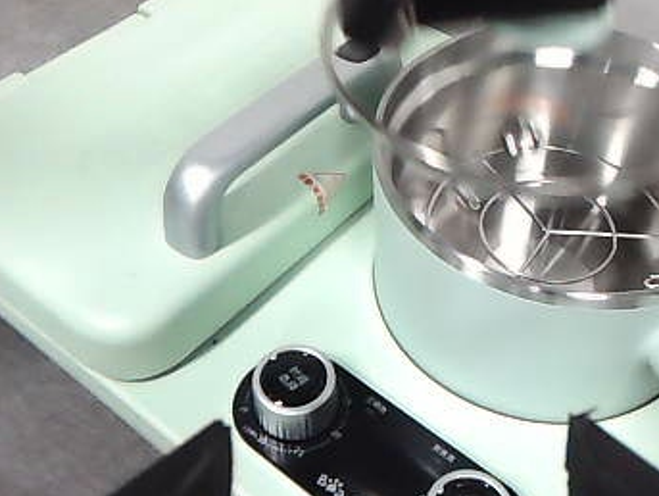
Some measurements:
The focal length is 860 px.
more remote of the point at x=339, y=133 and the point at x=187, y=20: The point at x=187, y=20
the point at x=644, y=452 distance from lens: 342 millimetres
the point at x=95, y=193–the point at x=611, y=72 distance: 238 millimetres
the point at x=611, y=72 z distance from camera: 382 millimetres
